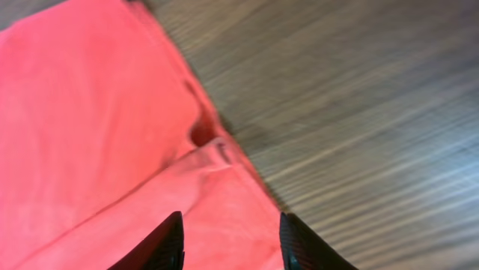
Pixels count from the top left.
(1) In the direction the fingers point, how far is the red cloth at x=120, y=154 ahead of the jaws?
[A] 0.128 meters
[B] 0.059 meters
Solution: A
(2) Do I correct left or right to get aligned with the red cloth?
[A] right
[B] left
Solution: B
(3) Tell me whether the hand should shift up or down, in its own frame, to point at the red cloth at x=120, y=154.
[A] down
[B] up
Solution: A
